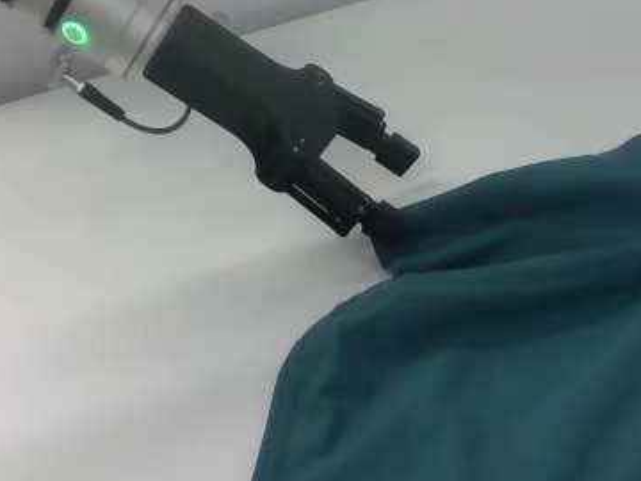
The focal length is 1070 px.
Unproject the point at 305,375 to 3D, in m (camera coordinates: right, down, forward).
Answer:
(-0.007, 0.059, 0.479)

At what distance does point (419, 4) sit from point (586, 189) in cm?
29.0

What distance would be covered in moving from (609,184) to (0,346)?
322mm

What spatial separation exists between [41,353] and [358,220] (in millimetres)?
175

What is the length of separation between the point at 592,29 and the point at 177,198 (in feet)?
0.96

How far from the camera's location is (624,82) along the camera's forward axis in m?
0.65

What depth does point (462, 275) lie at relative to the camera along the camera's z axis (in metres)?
0.50

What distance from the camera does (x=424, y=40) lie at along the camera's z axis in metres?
0.74

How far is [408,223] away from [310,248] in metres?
0.06

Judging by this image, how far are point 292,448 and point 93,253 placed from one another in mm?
210

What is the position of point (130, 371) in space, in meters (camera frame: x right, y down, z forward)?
(-0.092, 0.064, 0.527)

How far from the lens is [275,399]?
47.4 cm

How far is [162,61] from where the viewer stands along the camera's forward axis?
1.589 ft

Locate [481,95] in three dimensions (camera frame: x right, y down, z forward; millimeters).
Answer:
(100, -90, 668)

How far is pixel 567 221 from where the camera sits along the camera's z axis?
53.8 centimetres

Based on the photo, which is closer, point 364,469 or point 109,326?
point 364,469

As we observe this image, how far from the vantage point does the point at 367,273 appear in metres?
0.55

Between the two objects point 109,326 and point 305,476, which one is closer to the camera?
point 305,476

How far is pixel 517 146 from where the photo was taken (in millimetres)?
615

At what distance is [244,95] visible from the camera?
49.7 centimetres
